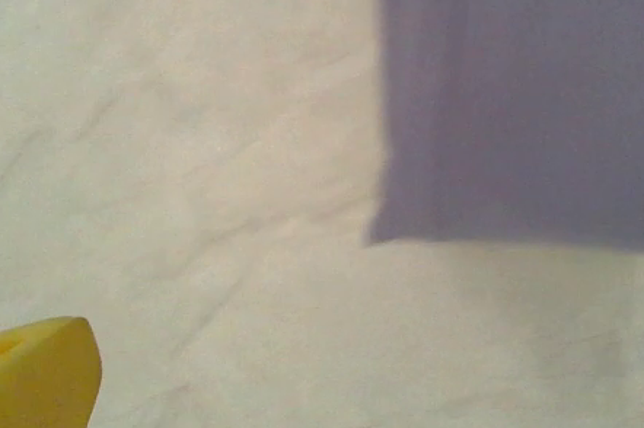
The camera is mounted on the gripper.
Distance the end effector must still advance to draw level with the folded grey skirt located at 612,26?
Looks like 13.1 cm.
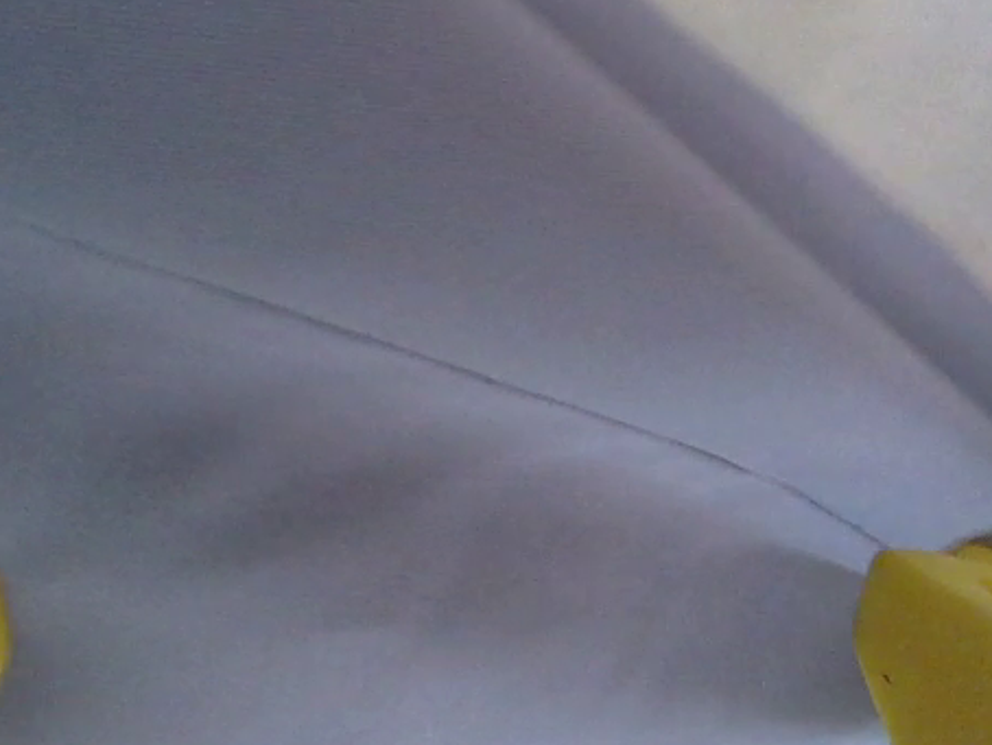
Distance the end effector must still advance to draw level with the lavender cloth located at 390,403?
Looks like 2.5 cm.
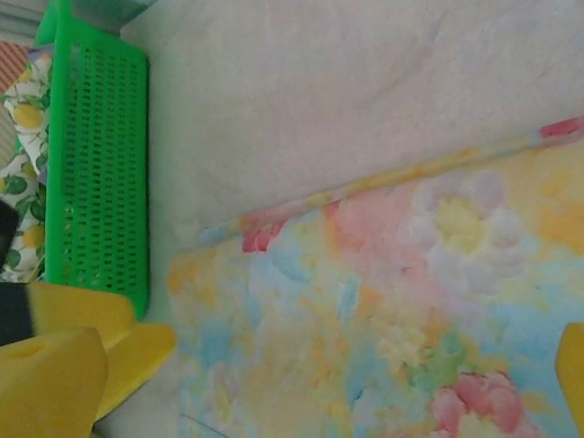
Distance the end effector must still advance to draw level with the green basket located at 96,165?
Looks like 32.2 cm.
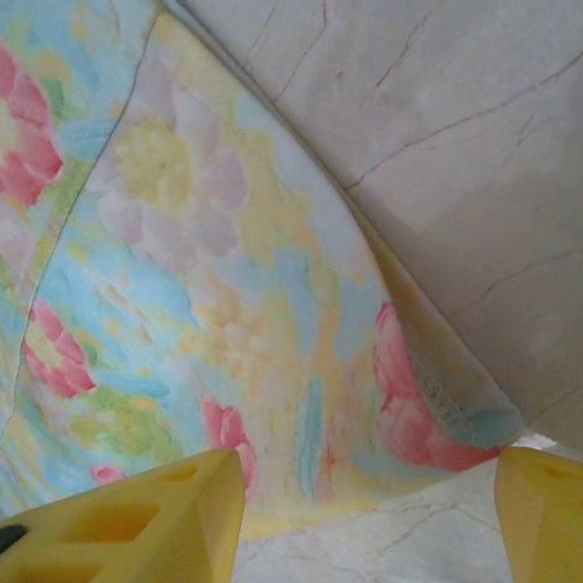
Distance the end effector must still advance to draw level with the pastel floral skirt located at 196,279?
Looks like 5.2 cm.
